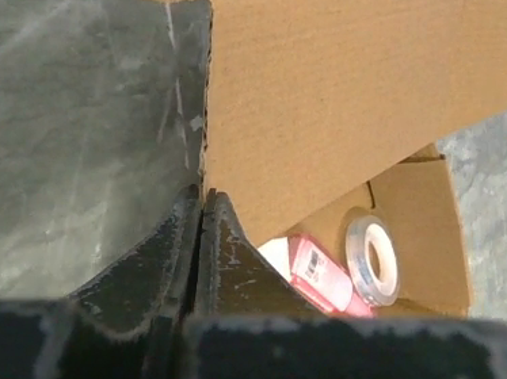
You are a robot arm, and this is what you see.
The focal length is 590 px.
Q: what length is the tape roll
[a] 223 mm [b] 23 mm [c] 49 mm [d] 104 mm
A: c
